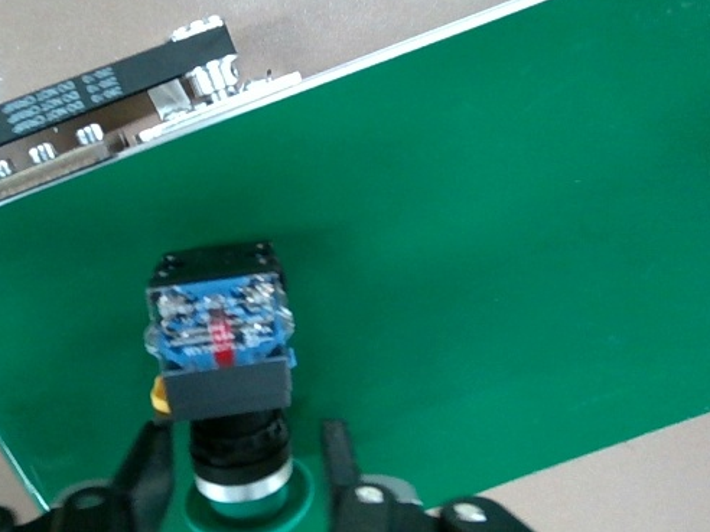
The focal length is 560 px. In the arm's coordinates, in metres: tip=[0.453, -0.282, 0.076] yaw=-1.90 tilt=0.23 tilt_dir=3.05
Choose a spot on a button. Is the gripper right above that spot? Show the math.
Button: pixel (220, 327)
Spot straight below the gripper: (246, 450)
Gap right in the image ≈ -0.005 m
Gap up in the image ≈ 0.046 m
Image right, in the arm's axes = (cos(yaw), sin(yaw)) = (cos(-1.90), sin(-1.90)) = (-0.323, -0.946)
Image up, in the arm's axes = (-sin(yaw), cos(yaw)) = (0.946, -0.323)
Move = gap right * image right + gap up * image up = -0.005 * (-0.323, -0.946) + 0.046 * (0.946, -0.323) = (0.045, -0.010) m
New position = tip + move = (0.453, -0.282) + (0.045, -0.010) = (0.498, -0.292) m
Length of the move = sqrt(0.045^2 + (-0.010)^2) = 0.046 m
Lined up (within 0.02 m)? 0.046 >= 0.02, so no
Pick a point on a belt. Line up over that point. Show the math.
Belt: pixel (51, 104)
Spot straight below the gripper: (246, 450)
Gap right in the image ≈ -0.054 m
Gap up in the image ≈ 0.098 m
Image right, in the arm's axes = (cos(yaw), sin(yaw)) = (cos(-1.90), sin(-1.90)) = (-0.323, -0.946)
Image up, in the arm's axes = (-sin(yaw), cos(yaw)) = (0.946, -0.323)
Move = gap right * image right + gap up * image up = -0.054 * (-0.323, -0.946) + 0.098 * (0.946, -0.323) = (0.110, 0.019) m
New position = tip + move = (0.453, -0.282) + (0.110, 0.019) = (0.563, -0.263) m
Length of the move = sqrt(0.110^2 + 0.019^2) = 0.112 m
Lined up before moving (within 0.02 m)? 0.112 >= 0.02, so no
